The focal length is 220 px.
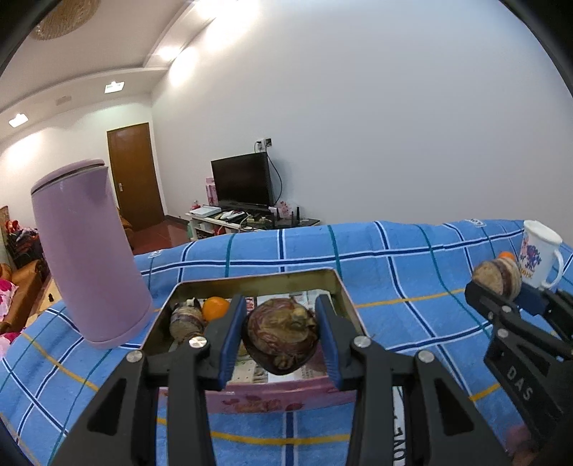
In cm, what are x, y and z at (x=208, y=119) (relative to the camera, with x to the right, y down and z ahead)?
(-82.0, -143.1, 211.2)

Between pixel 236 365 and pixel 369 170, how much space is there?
1341 millimetres

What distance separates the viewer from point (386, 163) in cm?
114.0

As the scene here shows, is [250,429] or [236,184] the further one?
[236,184]

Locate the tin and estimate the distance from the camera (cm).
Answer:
(340,288), 23.5 cm

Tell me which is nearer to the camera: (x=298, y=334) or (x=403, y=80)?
(x=298, y=334)

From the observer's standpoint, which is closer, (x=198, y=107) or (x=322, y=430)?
(x=322, y=430)

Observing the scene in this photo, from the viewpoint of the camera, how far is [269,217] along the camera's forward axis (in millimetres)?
1660

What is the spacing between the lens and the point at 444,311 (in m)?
0.21

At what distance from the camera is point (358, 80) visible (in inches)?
39.89

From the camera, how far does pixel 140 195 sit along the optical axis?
3.55 meters

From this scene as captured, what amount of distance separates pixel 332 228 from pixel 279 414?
0.879 ft

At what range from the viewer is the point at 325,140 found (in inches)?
53.31

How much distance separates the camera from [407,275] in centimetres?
27.6

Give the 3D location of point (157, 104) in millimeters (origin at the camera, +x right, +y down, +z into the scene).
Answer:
(-2281, -2602, 2951)

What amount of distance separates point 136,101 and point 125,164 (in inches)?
52.35

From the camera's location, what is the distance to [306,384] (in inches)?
5.02

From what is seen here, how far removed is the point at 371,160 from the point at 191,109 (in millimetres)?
2357
